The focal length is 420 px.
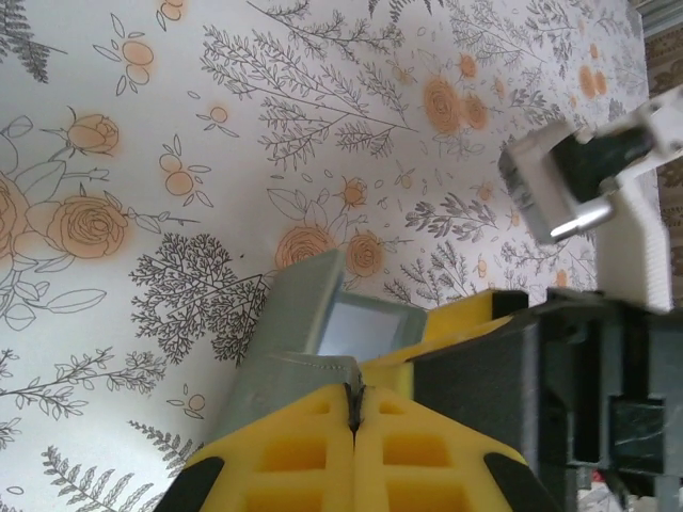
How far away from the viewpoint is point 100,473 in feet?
0.545

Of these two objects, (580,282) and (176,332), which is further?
(580,282)

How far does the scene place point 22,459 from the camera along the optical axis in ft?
0.499

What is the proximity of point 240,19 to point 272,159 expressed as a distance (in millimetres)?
77

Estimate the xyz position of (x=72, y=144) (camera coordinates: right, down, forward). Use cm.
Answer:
(-11.3, -4.6, 17.0)

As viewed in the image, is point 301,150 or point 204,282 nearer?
point 204,282

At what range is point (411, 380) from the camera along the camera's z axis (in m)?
0.119

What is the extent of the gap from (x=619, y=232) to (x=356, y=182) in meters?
0.151

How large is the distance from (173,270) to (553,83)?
0.428 m

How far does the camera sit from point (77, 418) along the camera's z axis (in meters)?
0.163

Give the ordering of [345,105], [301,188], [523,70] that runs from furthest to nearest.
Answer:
[523,70] → [345,105] → [301,188]

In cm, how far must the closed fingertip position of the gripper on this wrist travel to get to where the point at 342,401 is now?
1.3

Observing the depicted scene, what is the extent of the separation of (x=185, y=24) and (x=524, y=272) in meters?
0.316

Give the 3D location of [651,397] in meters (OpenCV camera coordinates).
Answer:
(0.082, 0.038, 0.110)

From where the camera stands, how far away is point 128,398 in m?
0.174

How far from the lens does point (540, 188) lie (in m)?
0.144

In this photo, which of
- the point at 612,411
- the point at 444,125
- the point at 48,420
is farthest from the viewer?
the point at 444,125

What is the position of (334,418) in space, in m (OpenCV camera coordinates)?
(-0.002, 0.030, 0.076)

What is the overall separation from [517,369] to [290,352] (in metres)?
0.088

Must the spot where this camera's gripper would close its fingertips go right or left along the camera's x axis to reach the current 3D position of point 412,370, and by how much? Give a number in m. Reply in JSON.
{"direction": "right", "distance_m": 0.017}

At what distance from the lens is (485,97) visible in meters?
0.355

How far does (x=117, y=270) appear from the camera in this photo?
0.579 ft

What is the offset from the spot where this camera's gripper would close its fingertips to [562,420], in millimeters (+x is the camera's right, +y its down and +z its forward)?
(61, 13, 24)

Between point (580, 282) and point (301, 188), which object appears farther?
point (580, 282)

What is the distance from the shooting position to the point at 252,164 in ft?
0.716

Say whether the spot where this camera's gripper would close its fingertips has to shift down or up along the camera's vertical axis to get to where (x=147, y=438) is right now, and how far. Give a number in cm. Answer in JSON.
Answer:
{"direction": "down", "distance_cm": 4.4}

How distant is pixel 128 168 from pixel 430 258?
19.7 centimetres
